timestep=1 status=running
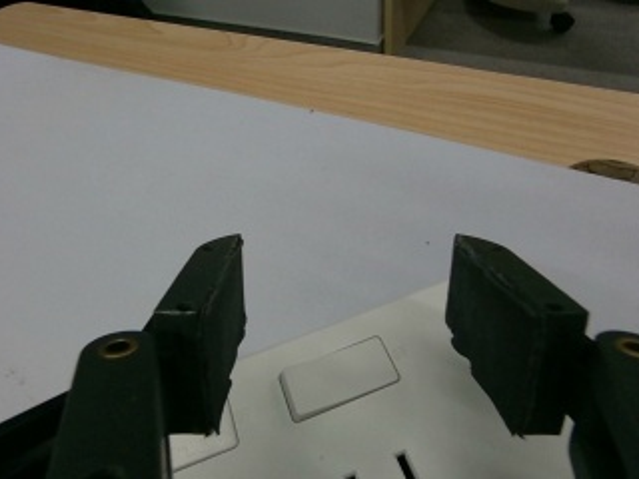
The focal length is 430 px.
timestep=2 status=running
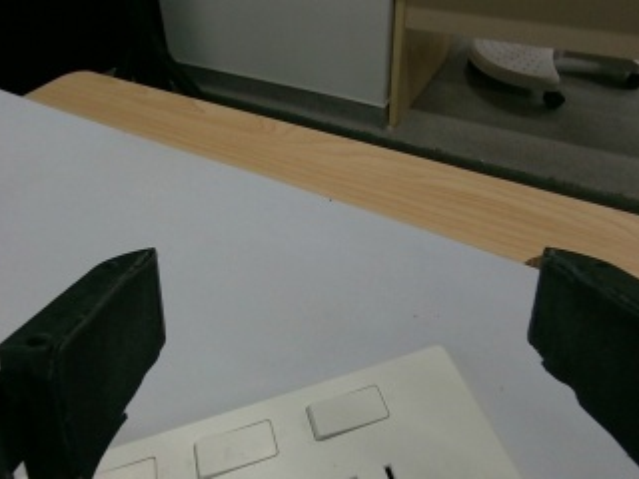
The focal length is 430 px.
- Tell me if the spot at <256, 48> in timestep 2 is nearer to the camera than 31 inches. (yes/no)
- no
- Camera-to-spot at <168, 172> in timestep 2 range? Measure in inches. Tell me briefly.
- Roughly 12.6 inches from the viewpoint.
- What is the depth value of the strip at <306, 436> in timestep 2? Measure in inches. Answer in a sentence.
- The depth is 6.3 inches.
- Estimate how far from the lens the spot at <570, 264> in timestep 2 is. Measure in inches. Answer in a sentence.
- Its depth is about 3.5 inches.
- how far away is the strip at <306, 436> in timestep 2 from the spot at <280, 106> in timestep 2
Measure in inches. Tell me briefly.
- About 60.2 inches.
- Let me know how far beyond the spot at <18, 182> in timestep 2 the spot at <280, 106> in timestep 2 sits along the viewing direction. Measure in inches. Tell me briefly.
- 49.5 inches, approximately.
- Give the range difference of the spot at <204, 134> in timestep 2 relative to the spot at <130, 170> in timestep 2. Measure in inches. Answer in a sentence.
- The spot at <204, 134> in timestep 2 sits 2.7 inches further back.
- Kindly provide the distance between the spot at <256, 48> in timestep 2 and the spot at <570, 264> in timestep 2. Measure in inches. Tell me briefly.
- 62.7 inches or so.
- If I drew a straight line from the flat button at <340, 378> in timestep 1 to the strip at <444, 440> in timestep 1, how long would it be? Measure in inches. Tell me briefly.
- Close to 1.1 inches.
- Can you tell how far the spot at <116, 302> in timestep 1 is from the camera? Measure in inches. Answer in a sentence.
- The camera is 6.5 inches from the spot at <116, 302> in timestep 1.
